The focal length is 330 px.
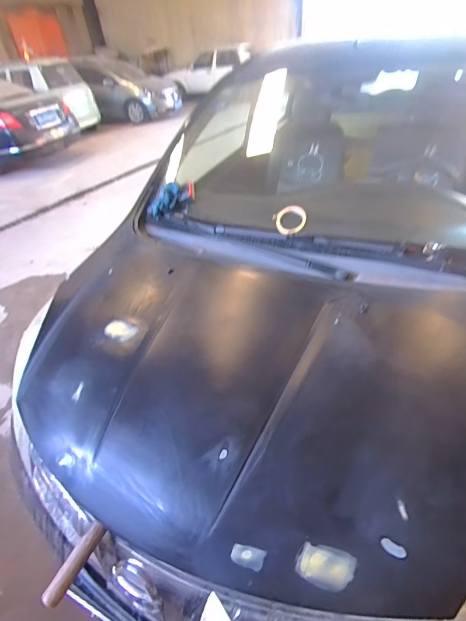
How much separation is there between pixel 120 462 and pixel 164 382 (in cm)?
18.0

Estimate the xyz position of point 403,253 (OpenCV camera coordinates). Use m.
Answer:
(0.494, -0.166, 0.966)

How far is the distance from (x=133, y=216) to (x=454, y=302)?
1210mm

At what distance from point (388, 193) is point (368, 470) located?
1.238 metres

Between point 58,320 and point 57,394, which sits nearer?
point 57,394

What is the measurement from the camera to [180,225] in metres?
1.305

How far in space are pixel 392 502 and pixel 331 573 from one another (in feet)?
0.482

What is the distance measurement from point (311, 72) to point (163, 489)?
2423mm

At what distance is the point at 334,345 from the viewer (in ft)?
2.393

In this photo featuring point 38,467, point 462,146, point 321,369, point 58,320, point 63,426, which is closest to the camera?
point 321,369

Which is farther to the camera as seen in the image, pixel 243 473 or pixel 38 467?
pixel 38 467

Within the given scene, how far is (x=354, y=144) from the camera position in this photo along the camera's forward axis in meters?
2.507

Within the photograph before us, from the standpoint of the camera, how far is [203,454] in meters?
0.633

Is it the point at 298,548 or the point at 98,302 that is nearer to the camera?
the point at 298,548

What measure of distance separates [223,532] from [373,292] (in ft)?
2.021

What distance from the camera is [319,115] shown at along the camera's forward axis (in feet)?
7.221

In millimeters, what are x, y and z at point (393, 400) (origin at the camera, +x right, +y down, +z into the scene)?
(297, 166, 616)

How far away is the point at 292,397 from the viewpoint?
66.7 cm

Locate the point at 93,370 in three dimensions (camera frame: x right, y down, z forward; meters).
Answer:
(-0.346, 0.149, 0.830)

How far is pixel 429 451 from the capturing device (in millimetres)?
573

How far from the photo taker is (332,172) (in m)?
2.305

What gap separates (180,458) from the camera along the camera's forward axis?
0.642 metres

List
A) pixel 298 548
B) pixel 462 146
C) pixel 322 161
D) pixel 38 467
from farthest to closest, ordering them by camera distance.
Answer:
pixel 322 161 → pixel 462 146 → pixel 38 467 → pixel 298 548
